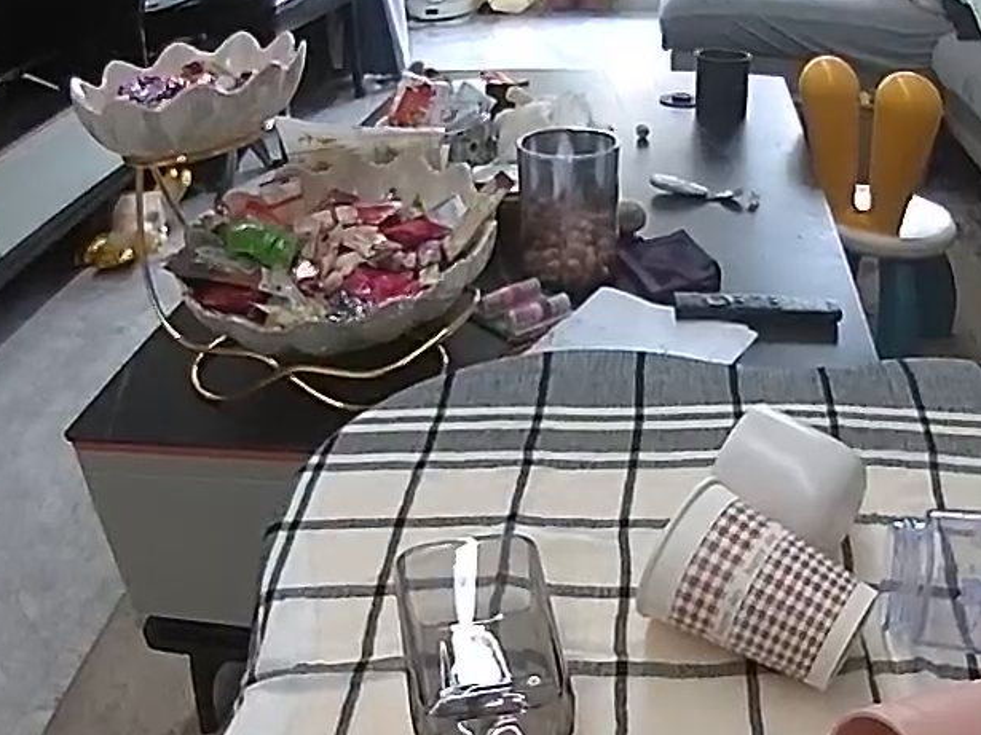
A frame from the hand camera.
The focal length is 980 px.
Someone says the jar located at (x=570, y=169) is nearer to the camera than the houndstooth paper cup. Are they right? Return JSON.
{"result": "no"}

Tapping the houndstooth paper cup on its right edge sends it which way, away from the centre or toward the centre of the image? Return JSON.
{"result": "toward the centre"}

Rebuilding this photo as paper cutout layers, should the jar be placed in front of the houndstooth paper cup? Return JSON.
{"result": "no"}

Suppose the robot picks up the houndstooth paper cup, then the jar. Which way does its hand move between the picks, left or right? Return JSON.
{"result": "left"}

